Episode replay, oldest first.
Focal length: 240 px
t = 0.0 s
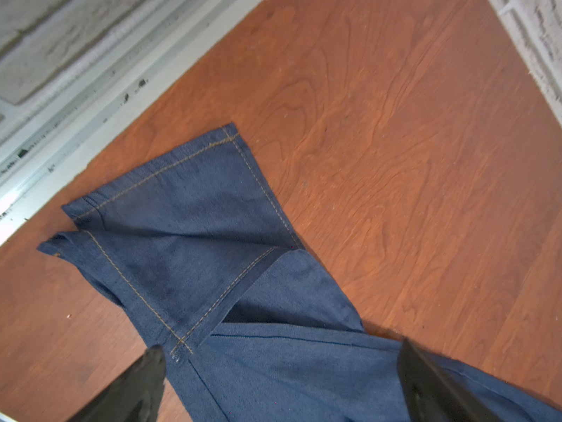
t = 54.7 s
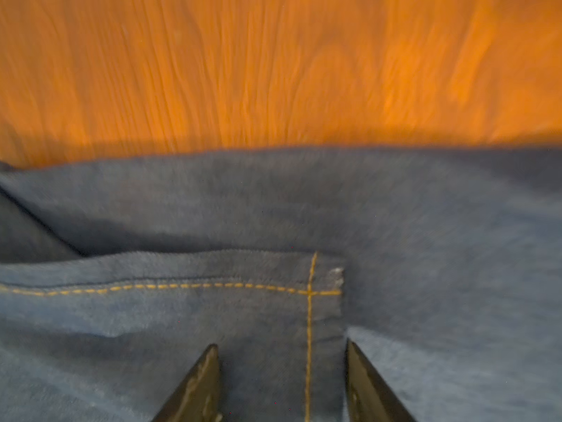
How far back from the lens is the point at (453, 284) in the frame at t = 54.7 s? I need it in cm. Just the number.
9.3
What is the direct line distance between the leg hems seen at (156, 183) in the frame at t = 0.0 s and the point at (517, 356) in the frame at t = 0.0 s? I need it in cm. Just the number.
54.9
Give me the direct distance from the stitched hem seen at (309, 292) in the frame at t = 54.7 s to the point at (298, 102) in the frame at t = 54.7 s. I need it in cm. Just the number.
7.2
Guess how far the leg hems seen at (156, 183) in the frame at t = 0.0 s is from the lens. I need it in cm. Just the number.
22.2
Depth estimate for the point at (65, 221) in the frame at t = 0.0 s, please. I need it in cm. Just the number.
20.2
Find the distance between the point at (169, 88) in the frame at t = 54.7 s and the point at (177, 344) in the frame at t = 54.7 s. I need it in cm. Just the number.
10.6
